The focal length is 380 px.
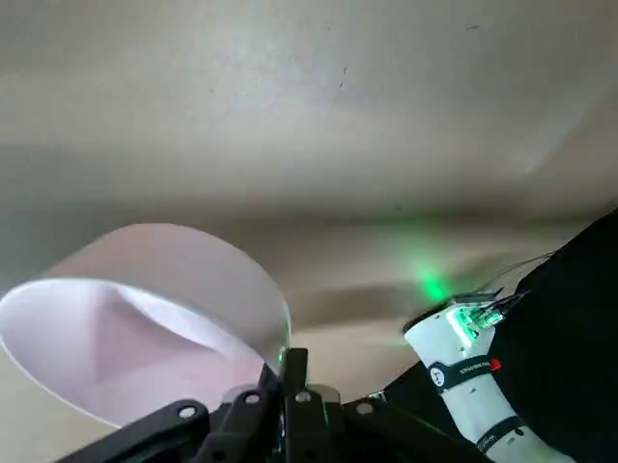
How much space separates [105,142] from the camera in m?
0.253

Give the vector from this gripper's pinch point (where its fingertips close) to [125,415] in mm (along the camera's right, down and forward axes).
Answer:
(-88, 41, 38)

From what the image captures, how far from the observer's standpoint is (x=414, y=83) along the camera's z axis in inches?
11.82

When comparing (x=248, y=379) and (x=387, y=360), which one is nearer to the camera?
(x=248, y=379)

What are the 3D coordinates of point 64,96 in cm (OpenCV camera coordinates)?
(-14.8, -8.2, 22.3)

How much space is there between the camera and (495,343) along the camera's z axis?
2.615 ft

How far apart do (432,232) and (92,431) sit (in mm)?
657

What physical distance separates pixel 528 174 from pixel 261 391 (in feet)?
1.565

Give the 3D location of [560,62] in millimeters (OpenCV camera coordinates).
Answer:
(227, -155, 336)

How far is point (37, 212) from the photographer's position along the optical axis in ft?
0.917

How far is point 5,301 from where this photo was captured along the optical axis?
0.444 ft

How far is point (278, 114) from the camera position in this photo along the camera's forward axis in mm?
282

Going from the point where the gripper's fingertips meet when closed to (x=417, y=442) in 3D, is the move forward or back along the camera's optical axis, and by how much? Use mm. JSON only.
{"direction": "back", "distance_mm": 68}

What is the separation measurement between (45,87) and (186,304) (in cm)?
17.8

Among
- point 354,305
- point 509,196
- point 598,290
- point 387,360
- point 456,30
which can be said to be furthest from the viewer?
point 387,360

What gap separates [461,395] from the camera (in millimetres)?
716

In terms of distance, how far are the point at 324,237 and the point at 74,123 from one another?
0.267 meters

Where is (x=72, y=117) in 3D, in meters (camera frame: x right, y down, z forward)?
(-0.149, -0.073, 0.233)

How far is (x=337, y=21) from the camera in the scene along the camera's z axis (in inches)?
9.51

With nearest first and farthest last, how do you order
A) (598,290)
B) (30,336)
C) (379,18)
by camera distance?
1. (30,336)
2. (379,18)
3. (598,290)

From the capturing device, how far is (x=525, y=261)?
72.9 centimetres

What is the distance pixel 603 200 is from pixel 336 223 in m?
0.504

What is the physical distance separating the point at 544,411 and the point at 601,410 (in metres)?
0.095

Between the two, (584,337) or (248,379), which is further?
(584,337)

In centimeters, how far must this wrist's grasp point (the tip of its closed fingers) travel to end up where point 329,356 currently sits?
66.2

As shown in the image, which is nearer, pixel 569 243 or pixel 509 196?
pixel 509 196

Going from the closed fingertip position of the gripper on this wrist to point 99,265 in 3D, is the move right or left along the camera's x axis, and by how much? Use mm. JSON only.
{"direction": "left", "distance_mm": 66}
